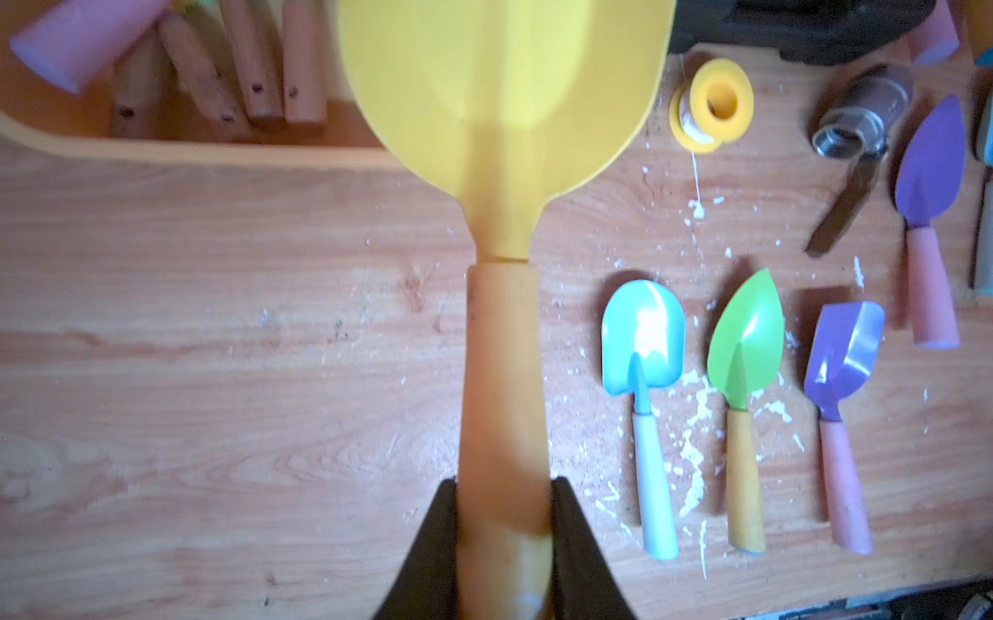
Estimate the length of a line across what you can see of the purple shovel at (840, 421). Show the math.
True size ≈ 19.9 cm
Opposite edges: (834, 541), (847, 303)
Apparent size = √((847 − 834)² + (541 − 303)²) = 238 px
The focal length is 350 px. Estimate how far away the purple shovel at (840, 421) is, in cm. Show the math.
Distance = focal length × true size ÷ apparent size = 350 × 19.9 ÷ 238 = 29.3 cm
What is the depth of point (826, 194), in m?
0.314
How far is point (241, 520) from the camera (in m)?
0.246
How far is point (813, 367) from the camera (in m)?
0.299
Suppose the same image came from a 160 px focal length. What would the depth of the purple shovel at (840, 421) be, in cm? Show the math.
Distance = focal length × true size ÷ apparent size = 160 × 19.9 ÷ 238 = 13.4 cm
